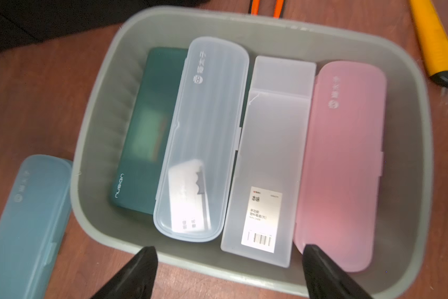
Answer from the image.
How far should I advance the hand so its fingertips are level with the pink case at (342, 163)?
1) 54mm
2) 111mm
Answer: 2
Move the end effector until it points at the shallow grey-green plastic storage box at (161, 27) — how far in each direction, sideways and vertical?
1) 94mm left / 125mm up
2) 94mm right / 125mm up
3) 94mm left / 125mm down
4) 94mm right / 125mm down
Answer: 1
Looking at the image, is the pink case situated on the gripper's left or right?
1) right
2) left
Answer: 1
How far should the end effector advance along its axis to be level with the shallow grey-green plastic storage box?
1) 101mm
2) 210mm
Answer: 2
